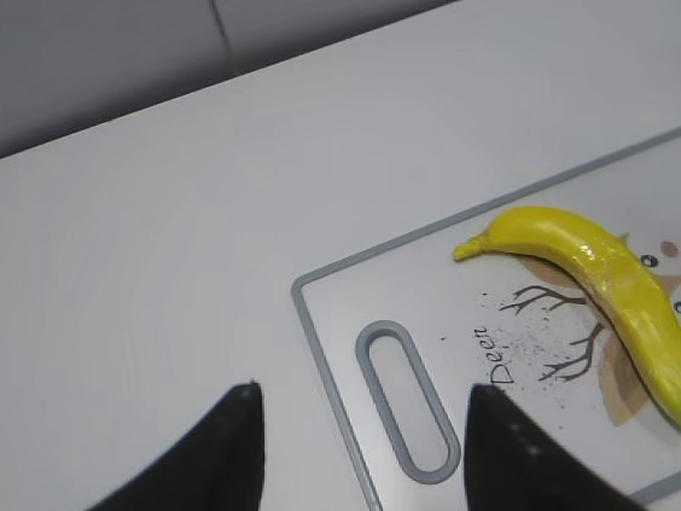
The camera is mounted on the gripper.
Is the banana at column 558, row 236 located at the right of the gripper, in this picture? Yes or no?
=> yes
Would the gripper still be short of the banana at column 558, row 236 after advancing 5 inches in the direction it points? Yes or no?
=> yes
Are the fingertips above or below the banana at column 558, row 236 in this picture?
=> below
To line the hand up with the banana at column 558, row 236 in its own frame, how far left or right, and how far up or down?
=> right: 5.2 inches; down: 1.7 inches
